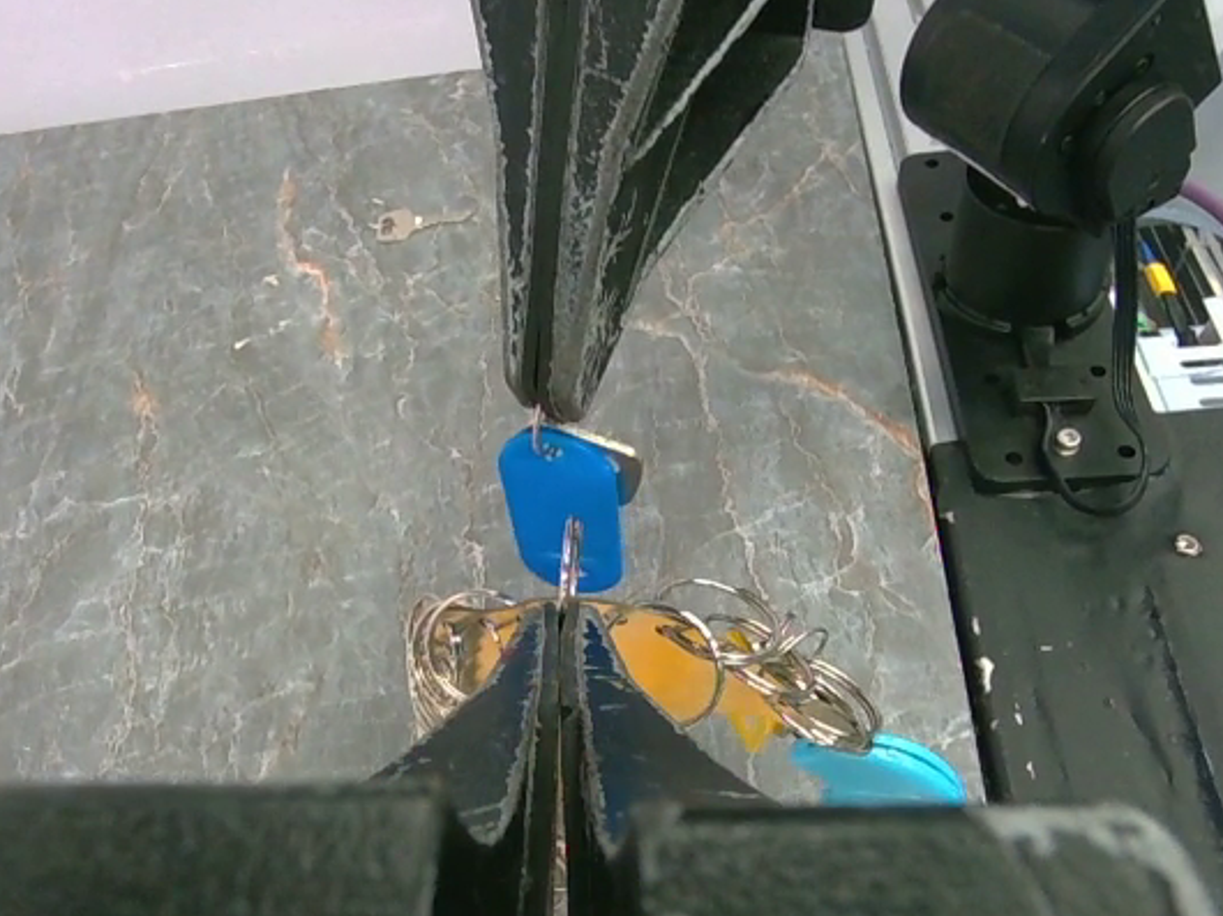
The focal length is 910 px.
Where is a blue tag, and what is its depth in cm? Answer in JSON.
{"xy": [564, 483], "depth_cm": 16.1}
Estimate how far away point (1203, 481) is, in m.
0.33
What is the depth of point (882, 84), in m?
0.49
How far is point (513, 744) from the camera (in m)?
0.09
